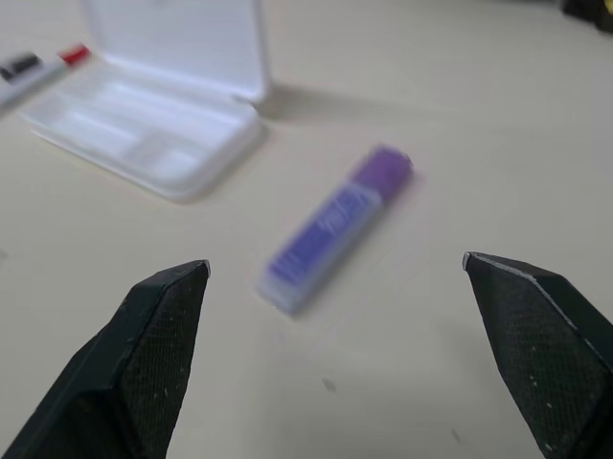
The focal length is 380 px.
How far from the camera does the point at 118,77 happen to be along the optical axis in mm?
329

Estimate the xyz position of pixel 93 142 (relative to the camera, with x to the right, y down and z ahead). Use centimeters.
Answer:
(-15.1, -6.3, 27.1)

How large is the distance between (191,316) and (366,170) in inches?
6.10

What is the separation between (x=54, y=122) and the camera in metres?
0.294

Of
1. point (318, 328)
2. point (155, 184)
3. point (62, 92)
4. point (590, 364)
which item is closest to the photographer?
point (590, 364)

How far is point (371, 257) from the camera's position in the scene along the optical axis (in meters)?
0.187

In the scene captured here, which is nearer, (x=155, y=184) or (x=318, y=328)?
(x=318, y=328)

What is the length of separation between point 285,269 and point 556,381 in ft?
0.426

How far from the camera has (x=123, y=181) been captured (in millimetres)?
243

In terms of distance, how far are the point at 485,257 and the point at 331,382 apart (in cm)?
6.9

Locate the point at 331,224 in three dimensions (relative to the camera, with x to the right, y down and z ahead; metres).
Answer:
(0.016, -0.003, 0.198)

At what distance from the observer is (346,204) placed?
20.3cm

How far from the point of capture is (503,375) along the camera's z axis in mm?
84

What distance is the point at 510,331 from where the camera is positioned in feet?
0.270

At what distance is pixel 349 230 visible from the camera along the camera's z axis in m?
0.195

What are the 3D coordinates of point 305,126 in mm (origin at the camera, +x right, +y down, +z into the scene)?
(2, -72, 262)

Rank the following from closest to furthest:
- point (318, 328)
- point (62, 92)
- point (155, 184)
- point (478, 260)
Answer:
point (478, 260)
point (318, 328)
point (155, 184)
point (62, 92)

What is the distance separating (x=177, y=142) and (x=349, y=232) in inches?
5.70

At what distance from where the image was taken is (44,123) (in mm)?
296

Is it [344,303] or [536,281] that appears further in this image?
[344,303]

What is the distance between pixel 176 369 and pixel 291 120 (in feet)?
0.716

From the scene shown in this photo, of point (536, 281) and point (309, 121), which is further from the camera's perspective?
point (309, 121)

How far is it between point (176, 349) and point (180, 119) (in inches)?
9.28
